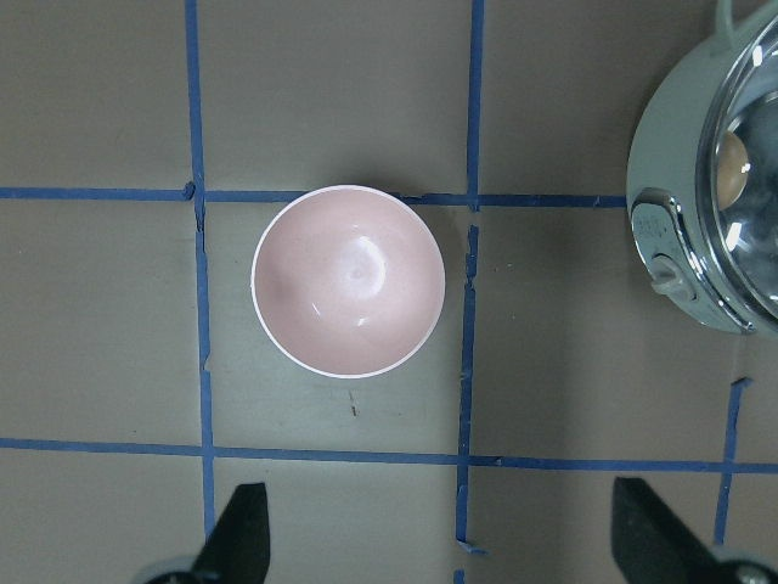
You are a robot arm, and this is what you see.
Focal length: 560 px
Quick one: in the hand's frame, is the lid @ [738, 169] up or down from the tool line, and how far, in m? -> up by 0.118 m
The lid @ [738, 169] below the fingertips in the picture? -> no
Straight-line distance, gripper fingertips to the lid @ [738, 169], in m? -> 0.367 m
